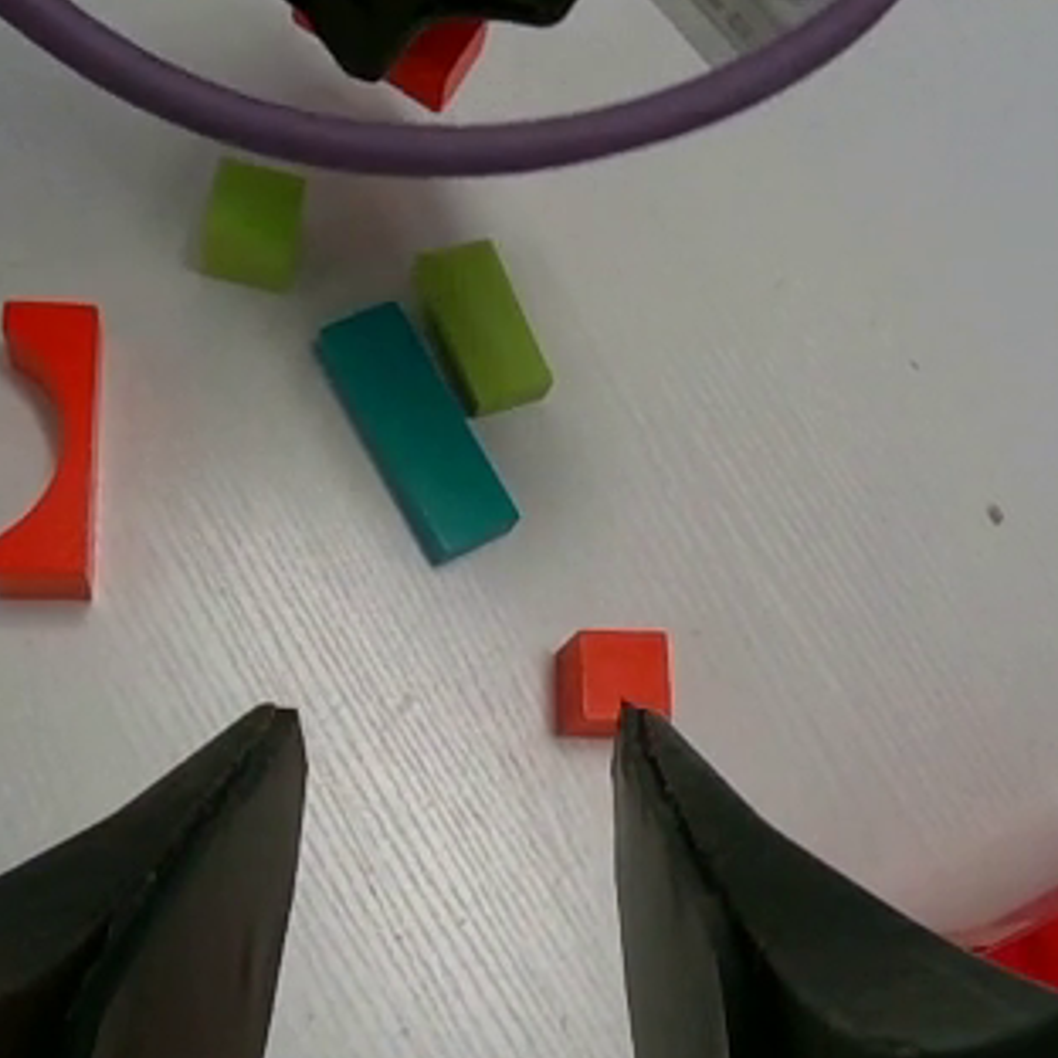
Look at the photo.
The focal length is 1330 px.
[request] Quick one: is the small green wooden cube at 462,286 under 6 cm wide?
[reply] yep
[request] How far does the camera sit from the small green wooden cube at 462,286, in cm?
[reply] 39.3 cm
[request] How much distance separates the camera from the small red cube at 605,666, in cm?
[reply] 35.6 cm
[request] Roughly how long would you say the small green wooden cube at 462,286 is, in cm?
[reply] 5.2 cm
